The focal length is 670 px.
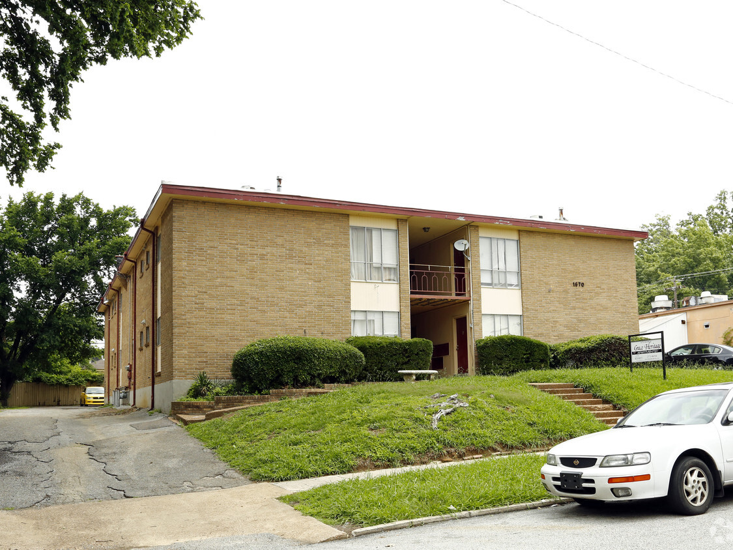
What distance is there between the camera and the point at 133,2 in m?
12.7

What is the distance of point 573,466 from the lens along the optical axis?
24.6ft

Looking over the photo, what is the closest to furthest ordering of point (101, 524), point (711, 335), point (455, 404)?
point (101, 524) → point (455, 404) → point (711, 335)

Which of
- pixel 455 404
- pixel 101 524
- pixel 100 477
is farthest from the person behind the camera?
pixel 455 404

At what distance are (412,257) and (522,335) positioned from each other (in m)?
6.72

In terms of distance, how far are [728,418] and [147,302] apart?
19.9 m

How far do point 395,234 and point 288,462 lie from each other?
43.5 ft

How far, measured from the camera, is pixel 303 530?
746 cm

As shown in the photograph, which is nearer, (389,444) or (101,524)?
(101,524)

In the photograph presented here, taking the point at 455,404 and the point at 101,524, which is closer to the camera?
the point at 101,524

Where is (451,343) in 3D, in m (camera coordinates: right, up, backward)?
(3.21, -2.58, -25.24)

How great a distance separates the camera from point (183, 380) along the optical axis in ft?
61.4

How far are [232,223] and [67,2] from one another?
27.6ft

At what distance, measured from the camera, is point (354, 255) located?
22064 mm

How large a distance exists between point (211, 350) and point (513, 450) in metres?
10.3

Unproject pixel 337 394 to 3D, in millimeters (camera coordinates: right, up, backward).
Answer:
(-672, -2740, -15400)

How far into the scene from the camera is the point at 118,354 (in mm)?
32019

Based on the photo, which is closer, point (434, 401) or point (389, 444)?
point (389, 444)

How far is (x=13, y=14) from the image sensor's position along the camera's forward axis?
1321cm

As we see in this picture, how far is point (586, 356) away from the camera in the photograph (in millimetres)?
22385

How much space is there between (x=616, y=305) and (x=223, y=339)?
49.5ft

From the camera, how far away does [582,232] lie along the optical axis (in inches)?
995

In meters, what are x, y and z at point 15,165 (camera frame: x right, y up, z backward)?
(-7.42, 2.32, -14.25)
